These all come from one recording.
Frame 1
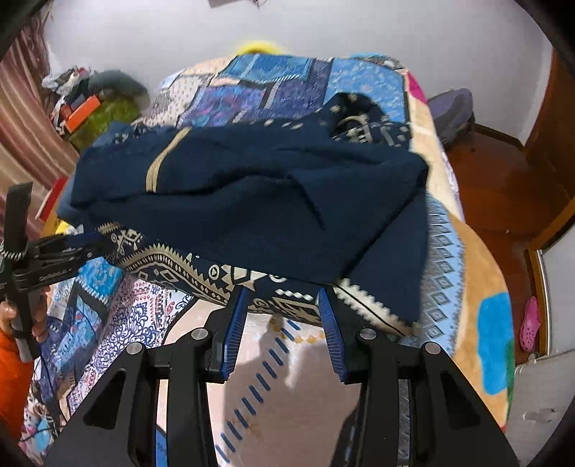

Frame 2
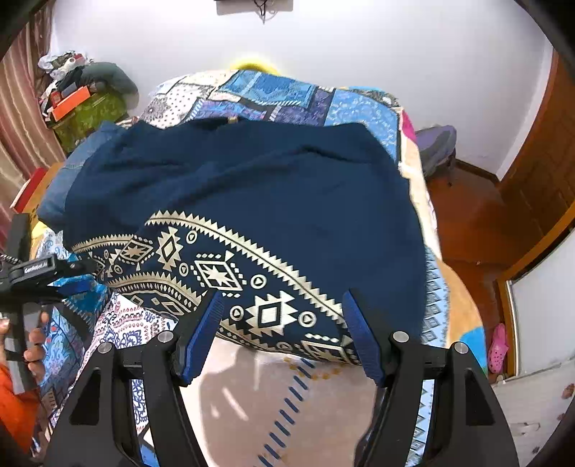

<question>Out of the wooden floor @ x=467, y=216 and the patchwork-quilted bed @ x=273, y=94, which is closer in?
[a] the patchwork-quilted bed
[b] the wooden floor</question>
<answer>a</answer>
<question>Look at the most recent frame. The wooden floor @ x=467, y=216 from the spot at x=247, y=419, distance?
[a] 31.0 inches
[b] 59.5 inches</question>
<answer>b</answer>
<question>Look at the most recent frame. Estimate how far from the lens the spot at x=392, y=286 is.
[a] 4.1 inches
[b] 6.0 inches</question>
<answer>b</answer>
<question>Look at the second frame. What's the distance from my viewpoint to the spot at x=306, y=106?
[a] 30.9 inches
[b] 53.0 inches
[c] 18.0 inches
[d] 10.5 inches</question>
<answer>c</answer>
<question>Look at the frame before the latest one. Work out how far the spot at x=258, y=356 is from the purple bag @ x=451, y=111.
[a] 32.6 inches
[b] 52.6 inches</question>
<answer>b</answer>
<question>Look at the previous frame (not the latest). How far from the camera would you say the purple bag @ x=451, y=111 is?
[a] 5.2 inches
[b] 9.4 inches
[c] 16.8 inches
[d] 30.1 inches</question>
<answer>d</answer>
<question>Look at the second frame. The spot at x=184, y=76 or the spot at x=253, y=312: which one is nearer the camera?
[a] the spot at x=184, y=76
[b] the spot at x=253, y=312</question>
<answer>b</answer>
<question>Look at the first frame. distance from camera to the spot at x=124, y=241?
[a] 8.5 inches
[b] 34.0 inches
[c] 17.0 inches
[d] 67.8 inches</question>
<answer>a</answer>
